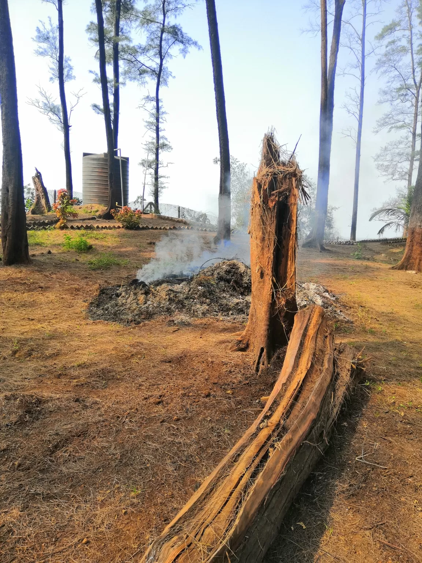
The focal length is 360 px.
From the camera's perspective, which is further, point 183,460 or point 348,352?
point 348,352

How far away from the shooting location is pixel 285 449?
2232mm

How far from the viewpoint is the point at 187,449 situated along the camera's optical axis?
2621 millimetres

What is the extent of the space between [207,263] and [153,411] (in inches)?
269

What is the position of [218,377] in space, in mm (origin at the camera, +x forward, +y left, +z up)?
(3615, -79, -956)

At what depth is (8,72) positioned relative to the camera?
7.80 metres

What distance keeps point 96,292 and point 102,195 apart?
1406 cm

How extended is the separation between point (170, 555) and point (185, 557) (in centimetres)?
7

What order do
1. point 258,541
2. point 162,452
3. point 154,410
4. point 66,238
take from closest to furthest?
point 258,541 → point 162,452 → point 154,410 → point 66,238

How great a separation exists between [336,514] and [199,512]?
85cm

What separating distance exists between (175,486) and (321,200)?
40.3 feet

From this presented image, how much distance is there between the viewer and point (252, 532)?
1.81 meters

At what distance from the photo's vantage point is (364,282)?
8258 millimetres

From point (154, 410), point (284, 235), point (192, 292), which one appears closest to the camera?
point (154, 410)

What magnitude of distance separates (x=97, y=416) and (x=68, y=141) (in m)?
20.8

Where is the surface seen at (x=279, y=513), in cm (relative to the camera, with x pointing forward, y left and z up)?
(200, -38, -128)

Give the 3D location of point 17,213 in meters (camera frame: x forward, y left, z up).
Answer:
(7.93, 4.24, 1.48)

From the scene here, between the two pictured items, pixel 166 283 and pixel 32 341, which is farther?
pixel 166 283

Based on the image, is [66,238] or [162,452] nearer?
[162,452]

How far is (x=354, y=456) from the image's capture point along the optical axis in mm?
2559

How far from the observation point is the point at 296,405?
2602 mm

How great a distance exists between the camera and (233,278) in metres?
6.97

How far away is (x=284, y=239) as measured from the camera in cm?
386
